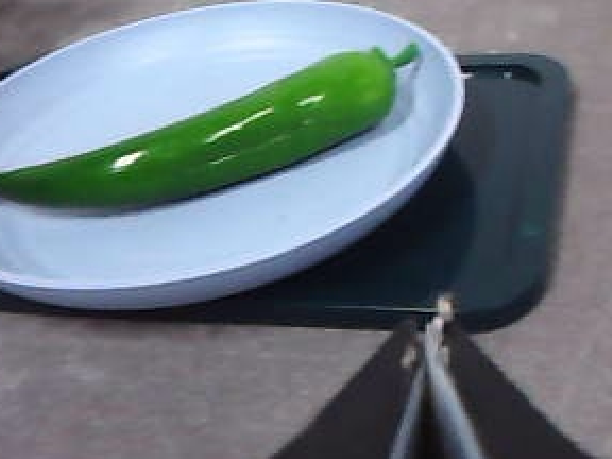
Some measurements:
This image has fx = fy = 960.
The estimated depth of the blue plate seen at <92, 258> from the camera is 347 millimeters.
Seen from the camera, the black tray seen at <506, 205> lies at a depth of 333 millimeters.
The distance from the camera to the surface at <583, 341> is 282 millimeters.
Of the surface at <528, 1> and the pepper seen at <207, 134>, the camera is closer to the pepper seen at <207, 134>.
